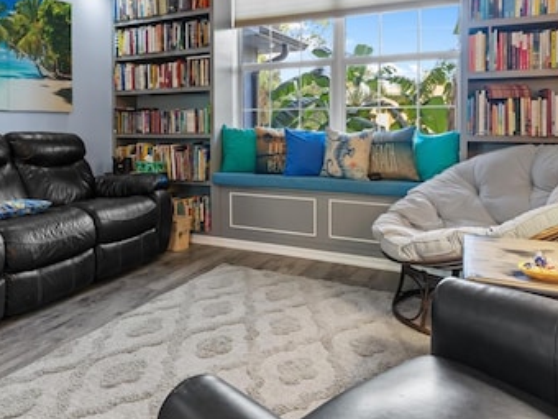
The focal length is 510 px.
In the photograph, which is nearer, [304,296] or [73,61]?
[304,296]

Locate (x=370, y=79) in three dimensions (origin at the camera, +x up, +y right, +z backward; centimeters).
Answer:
(105, 72, -418)

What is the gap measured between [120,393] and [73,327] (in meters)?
0.76

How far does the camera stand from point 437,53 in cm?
394

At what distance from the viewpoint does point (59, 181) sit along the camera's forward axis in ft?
11.7

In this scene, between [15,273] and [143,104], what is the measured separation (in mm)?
2689

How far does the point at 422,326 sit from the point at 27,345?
74.6 inches

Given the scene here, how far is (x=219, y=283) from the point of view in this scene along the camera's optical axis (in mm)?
3224

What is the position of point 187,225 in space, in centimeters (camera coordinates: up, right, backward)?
(-13, -76, -412)

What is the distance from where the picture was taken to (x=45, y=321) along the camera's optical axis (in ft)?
8.31

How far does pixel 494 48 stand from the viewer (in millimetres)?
3387

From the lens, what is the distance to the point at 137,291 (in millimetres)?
3029

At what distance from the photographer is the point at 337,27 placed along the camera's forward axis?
4252 millimetres

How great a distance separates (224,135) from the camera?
4294mm

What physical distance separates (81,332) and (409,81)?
3028 mm

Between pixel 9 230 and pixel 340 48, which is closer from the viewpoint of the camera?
pixel 9 230

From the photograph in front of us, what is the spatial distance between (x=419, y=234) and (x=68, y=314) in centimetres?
188

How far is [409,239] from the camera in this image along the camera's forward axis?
253 centimetres

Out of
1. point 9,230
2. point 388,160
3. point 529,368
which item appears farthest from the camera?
point 388,160

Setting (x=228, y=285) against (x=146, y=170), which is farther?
(x=146, y=170)

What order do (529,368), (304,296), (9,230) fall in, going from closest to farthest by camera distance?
(529,368), (9,230), (304,296)

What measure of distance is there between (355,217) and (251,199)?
87cm

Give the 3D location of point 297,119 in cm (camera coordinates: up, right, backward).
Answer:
(79, 15, -444)
